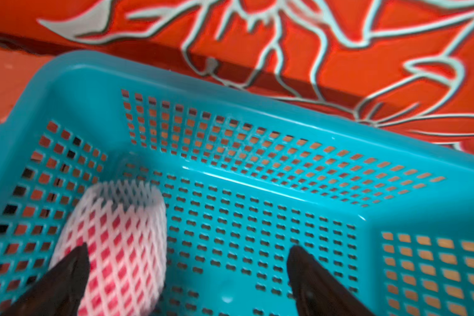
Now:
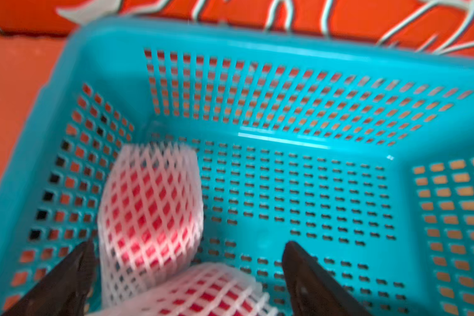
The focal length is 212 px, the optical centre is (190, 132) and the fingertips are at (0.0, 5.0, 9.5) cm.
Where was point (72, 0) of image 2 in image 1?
[55, 13]
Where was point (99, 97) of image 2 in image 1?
[67, 131]
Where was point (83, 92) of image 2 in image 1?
[47, 130]
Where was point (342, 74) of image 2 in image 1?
[322, 144]
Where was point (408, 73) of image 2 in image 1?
[387, 153]
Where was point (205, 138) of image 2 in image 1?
[181, 175]
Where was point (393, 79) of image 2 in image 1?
[371, 156]
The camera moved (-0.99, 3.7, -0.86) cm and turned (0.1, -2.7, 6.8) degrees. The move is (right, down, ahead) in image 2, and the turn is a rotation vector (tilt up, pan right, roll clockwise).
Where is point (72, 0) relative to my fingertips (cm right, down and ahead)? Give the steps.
In image 1: (55, 13)
Lens distortion: small
Corrected for the turn = (55, 13) rotated by (-0.1, 2.7, -6.8) degrees = (56, 33)
Parallax in y = 33 - 0 = 33 px
Pixels from centre = 33 - 132 = -99 px
Depth = (focal length × move down - pixels from centre × move ahead) / parallax = (212 × 3.7 - (-99) × (-0.86)) / 33 = (784.4 - 85.14) / 33 = 699.26 / 33 = 21.2 cm
Right of the camera ≈ -11.9 cm
Down from the camera ≈ -12.4 cm
From the fingertips = (right, down, depth) - fingertips = (-11.9, -12.4, 21.2) - (0.0, 5.0, 9.5) = (-11.9, -17.4, 11.7) cm
Between the fingers? no
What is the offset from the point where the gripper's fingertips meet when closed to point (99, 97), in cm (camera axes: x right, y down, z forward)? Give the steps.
In image 1: (67, 131)
Lens distortion: small
Corrected for the turn = (67, 131) rotated by (-0.1, 2.7, -6.8) degrees = (81, 145)
Parallax in y = 145 - 97 = 48 px
Pixels from centre = 145 - 132 = 13 px
Depth = (focal length × move down - pixels from centre × move ahead) / parallax = (212 × 3.7 - 13 × (-0.86)) / 48 = (784.4 - (-11.18)) / 48 = 795.58 / 48 = 16.6 cm
Right of the camera = (x - centre x) × depth / focal length = (99 - 190) × 16.6 / 212 = -7.1 cm
Down from the camera = (y - centre y) × depth / focal length = (97 - 132) × 16.6 / 212 = -2.7 cm
From the fingertips = (right, down, depth) - fingertips = (-7.1, -2.7, 16.6) - (0.0, 5.0, 9.5) = (-7.1, -7.7, 7.1) cm
Between the fingers? no
